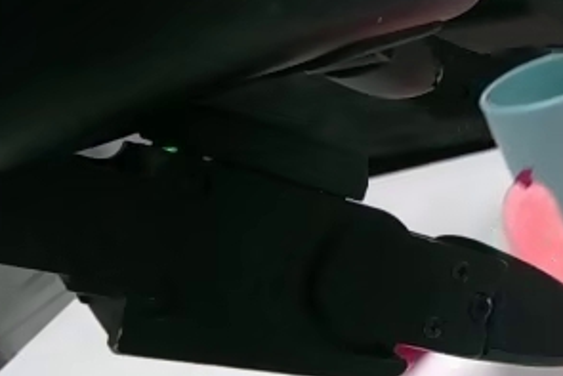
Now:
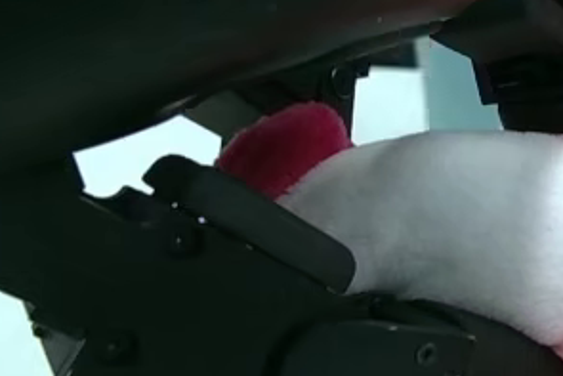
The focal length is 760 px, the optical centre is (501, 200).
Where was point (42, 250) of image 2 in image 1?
on the gripper
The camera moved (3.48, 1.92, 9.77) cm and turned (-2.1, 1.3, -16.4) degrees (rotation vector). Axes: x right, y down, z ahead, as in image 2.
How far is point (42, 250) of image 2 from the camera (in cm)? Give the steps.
Same point in image 1: it moves with the camera, so can't triangulate
Estimated depth ≈ 7.3 cm
